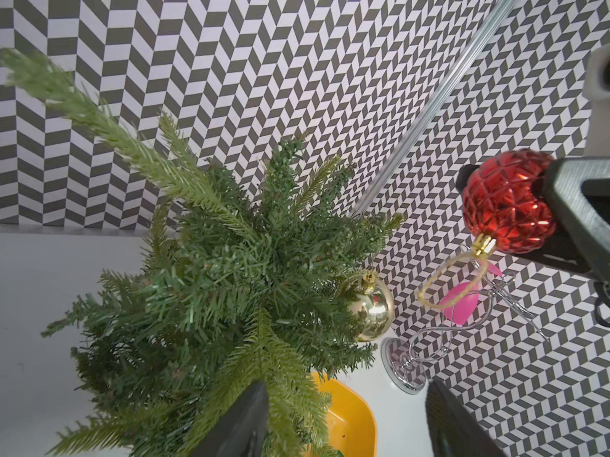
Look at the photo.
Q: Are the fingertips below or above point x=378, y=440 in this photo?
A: In the photo, the fingertips are above point x=378, y=440.
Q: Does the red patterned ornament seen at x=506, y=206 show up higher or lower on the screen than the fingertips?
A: The red patterned ornament seen at x=506, y=206 is higher in the shot.
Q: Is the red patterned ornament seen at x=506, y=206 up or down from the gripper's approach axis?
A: Move up.
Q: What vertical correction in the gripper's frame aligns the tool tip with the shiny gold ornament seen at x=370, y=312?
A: It's 6.3 cm down.
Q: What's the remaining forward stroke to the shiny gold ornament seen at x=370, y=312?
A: Roughly 10.3 cm.
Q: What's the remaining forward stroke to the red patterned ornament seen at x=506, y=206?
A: Roughly 6.3 cm.
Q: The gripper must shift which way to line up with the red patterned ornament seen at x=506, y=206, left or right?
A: I'm going with right.
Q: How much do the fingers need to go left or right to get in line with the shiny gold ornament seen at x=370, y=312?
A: About 3.8 cm right.
